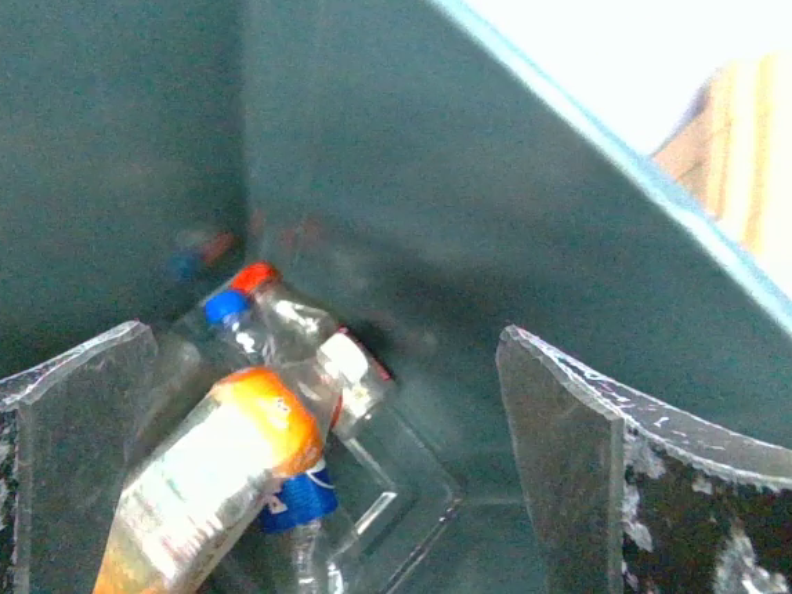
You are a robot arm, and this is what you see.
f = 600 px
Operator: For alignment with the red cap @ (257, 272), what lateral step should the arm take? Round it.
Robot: Left: 0.07 meters
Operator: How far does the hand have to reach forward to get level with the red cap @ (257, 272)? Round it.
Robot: Roughly 0.21 meters
